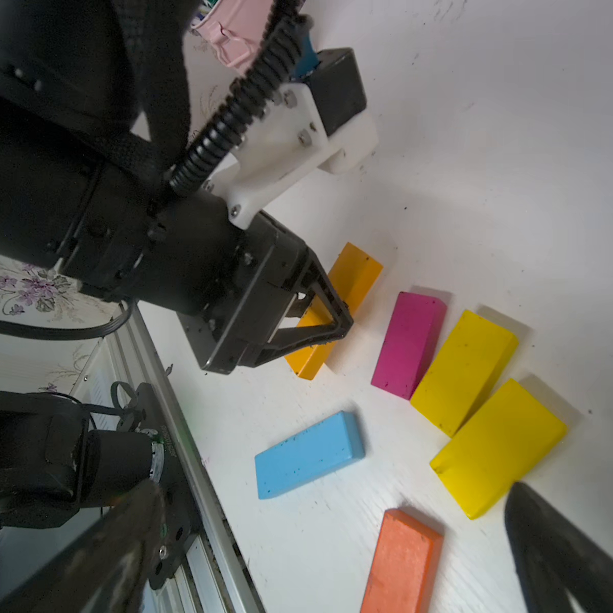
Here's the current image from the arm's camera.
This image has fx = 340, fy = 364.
(1) How much farther forward along the gripper's pointing direction is the white bracket seen at (x=283, y=154) than the fingertips? A rough figure will do.
Solution: 5 inches
(2) Where do I need to move, side to side and up and down, to be pointing at the white bracket seen at (x=283, y=154)? A rough figure will do.
Solution: left by 1 inch, up by 3 inches
